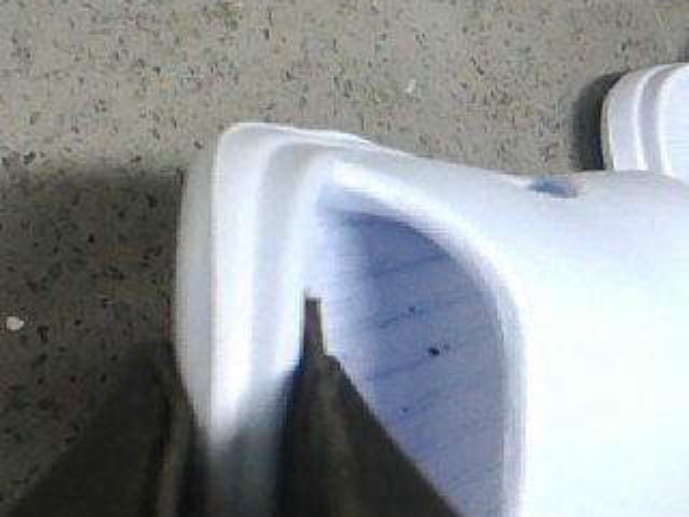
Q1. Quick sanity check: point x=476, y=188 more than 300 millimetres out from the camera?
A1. Nope.

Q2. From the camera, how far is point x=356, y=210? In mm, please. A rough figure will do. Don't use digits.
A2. One hundred fifty-four millimetres.

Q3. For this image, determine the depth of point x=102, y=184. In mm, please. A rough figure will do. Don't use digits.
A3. Two hundred twenty-seven millimetres.

